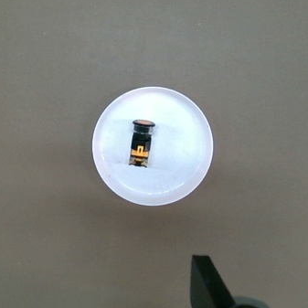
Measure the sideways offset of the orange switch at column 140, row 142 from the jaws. 2.1 inches to the right.
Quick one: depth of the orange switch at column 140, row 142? 21.1 inches.
